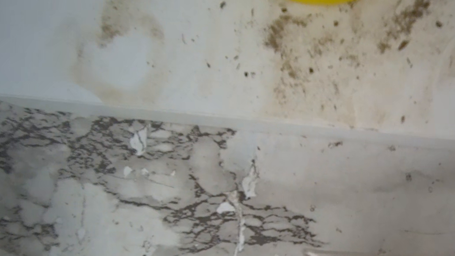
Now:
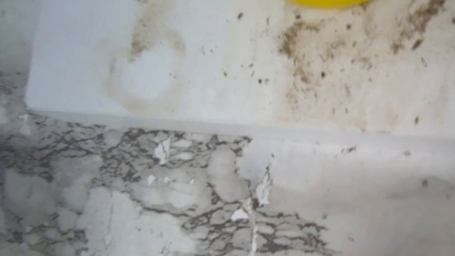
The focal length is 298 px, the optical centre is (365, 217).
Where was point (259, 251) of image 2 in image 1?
[247, 243]
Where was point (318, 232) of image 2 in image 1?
[306, 224]
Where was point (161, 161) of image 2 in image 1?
[138, 152]
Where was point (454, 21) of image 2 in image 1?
[438, 25]
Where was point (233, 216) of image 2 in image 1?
[218, 209]
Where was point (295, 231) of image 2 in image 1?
[283, 224]
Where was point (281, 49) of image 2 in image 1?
[267, 42]
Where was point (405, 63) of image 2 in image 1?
[391, 63]
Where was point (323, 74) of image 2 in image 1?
[311, 70]
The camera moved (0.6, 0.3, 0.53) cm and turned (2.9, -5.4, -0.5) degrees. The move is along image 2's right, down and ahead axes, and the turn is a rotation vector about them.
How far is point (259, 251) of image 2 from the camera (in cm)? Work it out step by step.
Match in image 1: (247, 243)
Lens distortion: small
With the camera's turn undone = (247, 243) rotated by (-2.9, 5.4, 0.5) degrees = (278, 256)
Disparity in x = 278 - 259 = 19 px
Pixels from centre = 278 - 365 = -87 px
Depth = (focal length * move right - pixels from centre * move ahead) / disparity = (298 * 0.6 - (-87) * 0.53) / 19 = (178.8 - (-46.11)) / 19 = 224.91 / 19 = 11.8 cm
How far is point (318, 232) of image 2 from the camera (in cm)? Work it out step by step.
Match in image 1: (306, 224)
Lens distortion: small
With the camera's turn undone = (306, 224) rotated by (-2.9, 5.4, 0.5) degrees = (335, 239)
Disparity in x = 335 - 318 = 17 px
Pixels from centre = 335 - 365 = -30 px
Depth = (focal length * move right - pixels from centre * move ahead) / disparity = (298 * 0.6 - (-30) * 0.53) / 17 = (178.8 - (-15.9)) / 17 = 194.7 / 17 = 11.5 cm
